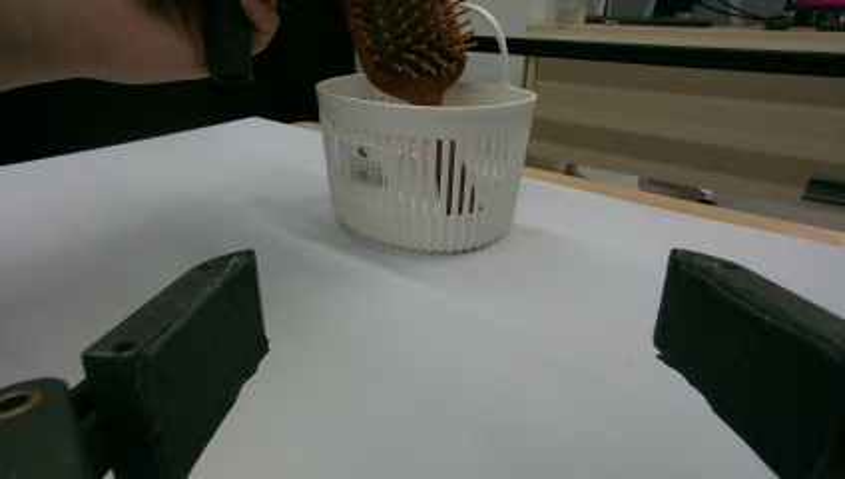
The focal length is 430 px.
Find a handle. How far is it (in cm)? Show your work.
Location: (228, 26)
Edge pixels: (205, 42), (249, 40)
Size in pixels = √((249 − 205)² + (42 − 40)²) = 44 px
Actual size ≈ 2.3 cm
Distance = focal length × actual size / size in pixels = 430 × 2.3 / 44 = 22.5 cm
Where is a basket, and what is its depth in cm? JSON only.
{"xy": [423, 162], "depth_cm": 27.2}
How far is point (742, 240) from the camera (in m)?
0.336
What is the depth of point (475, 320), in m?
0.243
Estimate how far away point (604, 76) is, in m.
1.286
